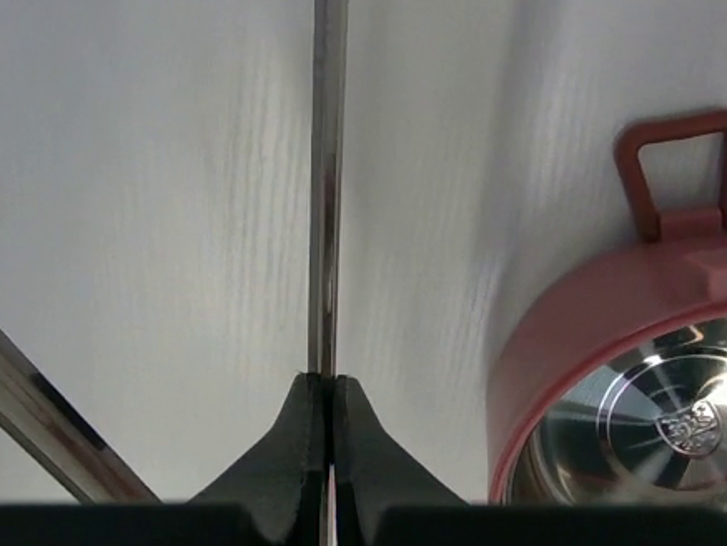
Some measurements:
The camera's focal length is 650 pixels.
| depth reading for the surface at (150, 0) | 228 mm |
| farther from lens, the surface at (325, 160) or the surface at (513, 448) | the surface at (325, 160) |
| 3D dist the surface at (674, 185) to the surface at (513, 448) | 102 mm |
| 3D distance between the surface at (464, 407) and the surface at (150, 0) | 188 mm |
| the surface at (464, 407) distance from lens | 256 mm |
| camera depth of the surface at (674, 185) | 215 mm |
| the surface at (98, 335) depth estimate | 275 mm |
| Euclidean distance the surface at (468, 436) to the surface at (98, 335) | 161 mm |
